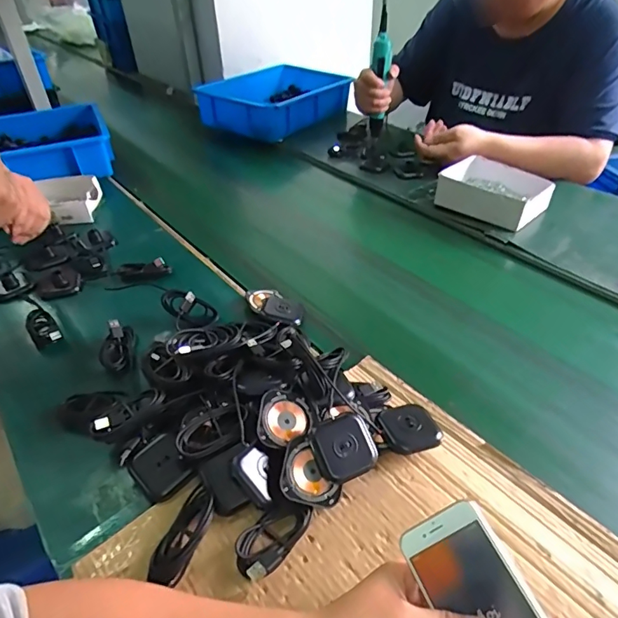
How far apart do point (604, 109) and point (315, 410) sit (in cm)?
93.8

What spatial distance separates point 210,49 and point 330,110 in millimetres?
442

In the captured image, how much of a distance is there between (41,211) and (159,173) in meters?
0.522

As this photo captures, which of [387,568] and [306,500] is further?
[306,500]

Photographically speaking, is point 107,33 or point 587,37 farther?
point 107,33

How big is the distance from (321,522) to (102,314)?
0.449m

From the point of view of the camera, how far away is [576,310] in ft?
2.183

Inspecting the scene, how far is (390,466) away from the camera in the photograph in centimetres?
45.1

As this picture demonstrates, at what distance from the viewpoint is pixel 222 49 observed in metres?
1.337

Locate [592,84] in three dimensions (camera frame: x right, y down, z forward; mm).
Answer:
(600, -475, 955)

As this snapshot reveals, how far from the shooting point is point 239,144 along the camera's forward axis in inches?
46.91

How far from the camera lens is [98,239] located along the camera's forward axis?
0.792m

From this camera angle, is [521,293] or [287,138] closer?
[521,293]

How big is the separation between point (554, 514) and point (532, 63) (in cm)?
101.7

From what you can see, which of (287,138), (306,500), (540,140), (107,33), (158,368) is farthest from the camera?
(107,33)

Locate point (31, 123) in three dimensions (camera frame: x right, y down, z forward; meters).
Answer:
(-0.675, -0.451, 1.097)

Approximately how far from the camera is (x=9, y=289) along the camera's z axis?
2.279ft

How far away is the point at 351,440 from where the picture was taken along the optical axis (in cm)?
43.5

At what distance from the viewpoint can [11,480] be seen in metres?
0.658

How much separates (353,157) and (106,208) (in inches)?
22.02

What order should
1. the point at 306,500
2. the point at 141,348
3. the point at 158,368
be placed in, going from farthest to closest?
the point at 141,348
the point at 158,368
the point at 306,500

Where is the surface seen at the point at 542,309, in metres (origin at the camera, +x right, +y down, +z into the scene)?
(0.355, 0.001, 0.686)

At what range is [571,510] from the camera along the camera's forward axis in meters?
0.422
